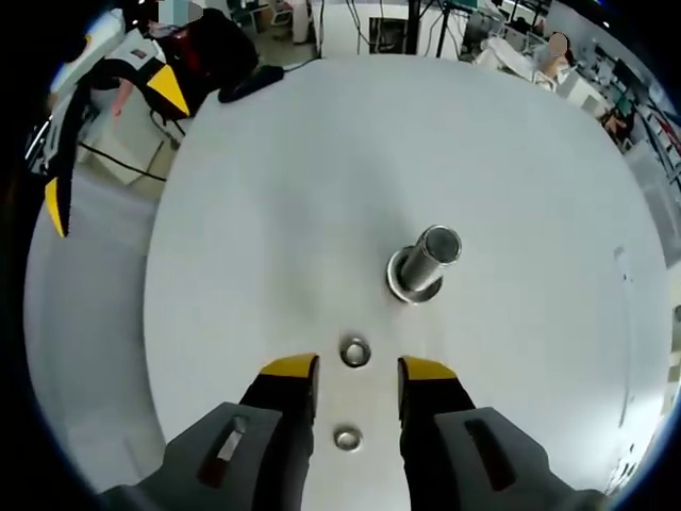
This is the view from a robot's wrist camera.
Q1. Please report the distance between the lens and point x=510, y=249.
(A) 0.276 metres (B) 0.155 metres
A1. (B) 0.155 metres

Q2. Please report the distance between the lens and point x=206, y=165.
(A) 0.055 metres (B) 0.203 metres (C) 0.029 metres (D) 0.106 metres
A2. (B) 0.203 metres

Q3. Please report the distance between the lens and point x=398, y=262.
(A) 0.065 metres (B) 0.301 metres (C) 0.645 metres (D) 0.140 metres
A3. (D) 0.140 metres

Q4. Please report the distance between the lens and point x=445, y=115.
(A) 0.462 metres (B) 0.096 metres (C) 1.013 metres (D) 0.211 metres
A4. (D) 0.211 metres

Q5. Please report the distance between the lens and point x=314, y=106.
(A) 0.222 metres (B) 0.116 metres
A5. (A) 0.222 metres

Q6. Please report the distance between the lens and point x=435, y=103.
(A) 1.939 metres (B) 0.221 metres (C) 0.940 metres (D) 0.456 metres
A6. (B) 0.221 metres

